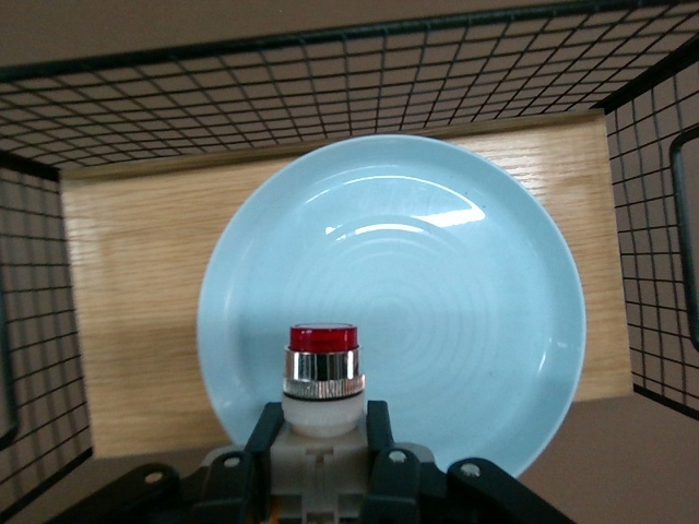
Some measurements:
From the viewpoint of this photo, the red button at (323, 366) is 13.7 centimetres away.
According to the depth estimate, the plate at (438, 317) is 23.1 centimetres from the camera.
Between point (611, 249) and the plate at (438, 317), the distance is 11.2 centimetres.
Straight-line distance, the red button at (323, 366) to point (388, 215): 11.3 centimetres.
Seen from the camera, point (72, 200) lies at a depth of 23.8 centimetres.
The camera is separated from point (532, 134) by 24.5 centimetres.
